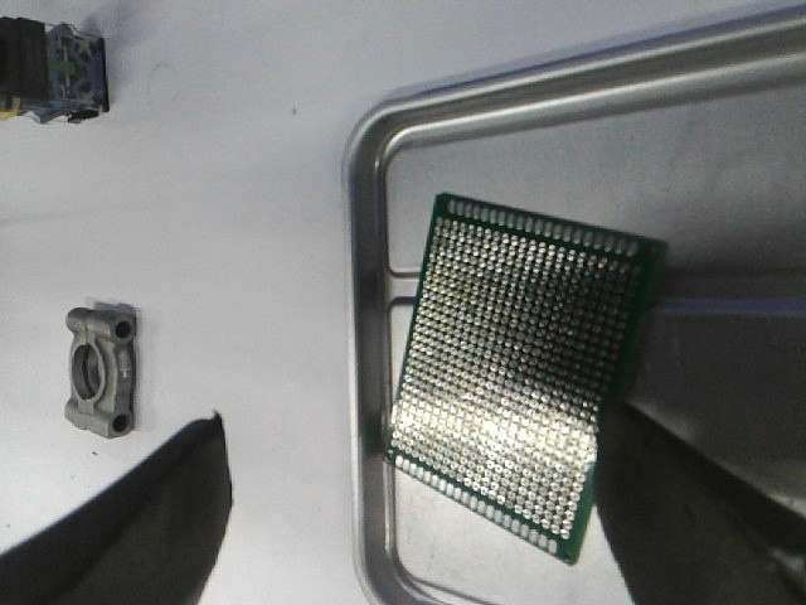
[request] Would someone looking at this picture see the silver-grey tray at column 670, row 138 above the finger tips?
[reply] Yes.
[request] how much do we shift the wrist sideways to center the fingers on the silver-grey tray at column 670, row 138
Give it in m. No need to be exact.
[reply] Right by 0.05 m.
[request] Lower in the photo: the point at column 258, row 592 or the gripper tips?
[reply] The point at column 258, row 592.
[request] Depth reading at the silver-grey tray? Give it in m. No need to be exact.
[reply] ~0.13 m.
